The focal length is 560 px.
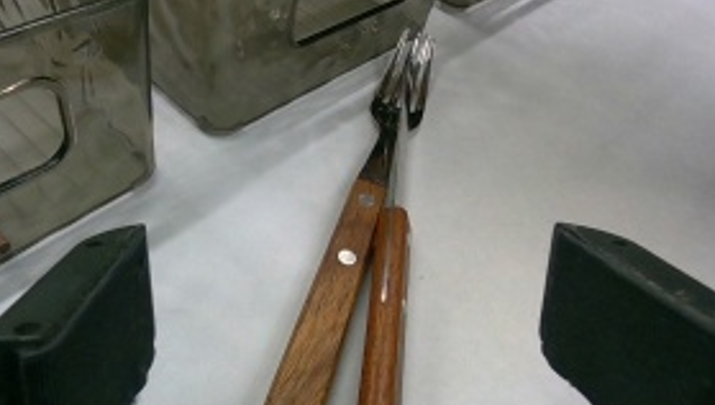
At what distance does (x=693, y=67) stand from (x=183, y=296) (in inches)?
13.16

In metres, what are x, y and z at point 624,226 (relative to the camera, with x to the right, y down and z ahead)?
(0.111, 0.010, 0.244)

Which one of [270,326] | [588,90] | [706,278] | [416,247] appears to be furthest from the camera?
[588,90]

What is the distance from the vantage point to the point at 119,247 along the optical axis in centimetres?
8.5

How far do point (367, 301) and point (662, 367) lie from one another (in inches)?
4.64

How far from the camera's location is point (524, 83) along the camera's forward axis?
11.96 inches

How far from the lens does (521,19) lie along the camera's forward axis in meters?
0.352

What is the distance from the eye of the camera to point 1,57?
12.3cm

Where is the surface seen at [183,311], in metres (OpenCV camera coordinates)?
(-0.055, 0.034, 0.170)

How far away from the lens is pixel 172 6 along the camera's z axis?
19.6 centimetres

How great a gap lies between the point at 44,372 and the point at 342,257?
0.423 feet

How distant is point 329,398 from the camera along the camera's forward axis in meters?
0.163

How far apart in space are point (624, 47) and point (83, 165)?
1.055 ft

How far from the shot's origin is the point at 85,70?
0.146 meters

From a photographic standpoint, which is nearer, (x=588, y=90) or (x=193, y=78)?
(x=193, y=78)

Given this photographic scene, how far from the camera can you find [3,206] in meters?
0.150

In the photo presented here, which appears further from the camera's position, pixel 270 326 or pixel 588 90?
pixel 588 90

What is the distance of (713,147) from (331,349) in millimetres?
245

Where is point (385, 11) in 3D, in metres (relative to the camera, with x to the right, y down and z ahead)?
(0.012, -0.088, 0.263)

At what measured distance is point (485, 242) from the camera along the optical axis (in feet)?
0.721

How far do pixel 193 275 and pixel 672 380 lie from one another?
0.462 ft

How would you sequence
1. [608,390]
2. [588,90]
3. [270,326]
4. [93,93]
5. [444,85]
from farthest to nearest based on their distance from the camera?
[588,90] → [444,85] → [270,326] → [93,93] → [608,390]
